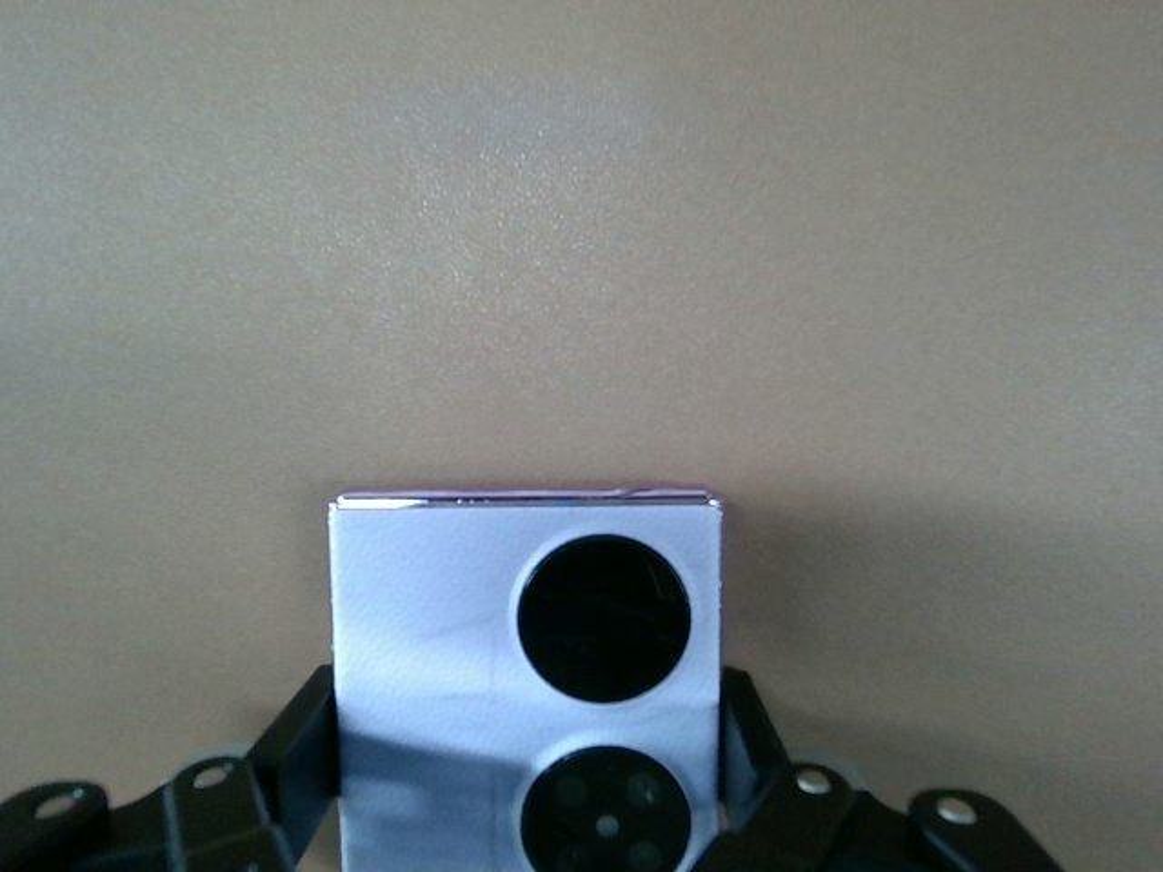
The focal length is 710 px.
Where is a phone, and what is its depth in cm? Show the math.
Position in the image: (527, 634)
Edges: (335, 680), (718, 680)
Apparent size = 718 - 335 = 383 px
Real size ≈ 7.2 cm
Distance = focal length × real size / apparent size = 710 × 7.2 / 383 = 13.3 cm
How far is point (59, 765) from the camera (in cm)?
15.6
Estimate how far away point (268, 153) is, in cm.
14.7
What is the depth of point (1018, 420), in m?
0.144
